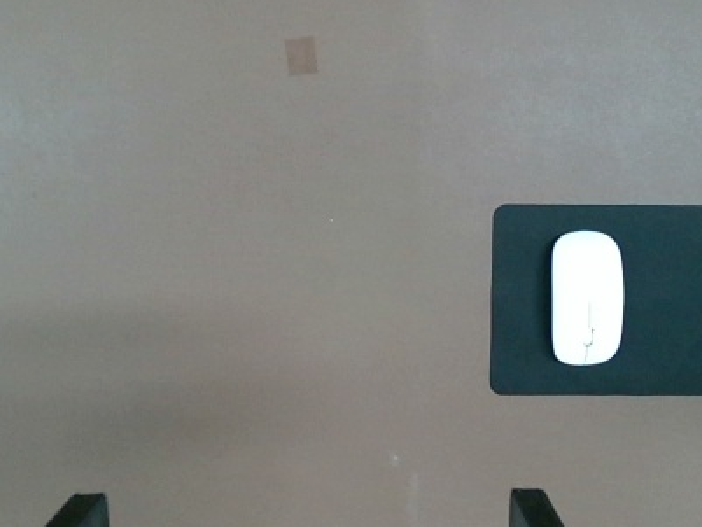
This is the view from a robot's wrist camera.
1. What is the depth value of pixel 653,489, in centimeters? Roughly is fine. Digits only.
59
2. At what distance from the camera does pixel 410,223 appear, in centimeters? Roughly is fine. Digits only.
57
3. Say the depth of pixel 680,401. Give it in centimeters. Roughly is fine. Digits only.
58
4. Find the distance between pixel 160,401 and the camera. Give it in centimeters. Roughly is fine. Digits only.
59
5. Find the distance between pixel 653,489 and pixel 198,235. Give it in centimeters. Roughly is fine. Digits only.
45
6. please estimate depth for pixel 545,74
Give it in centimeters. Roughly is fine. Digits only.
55
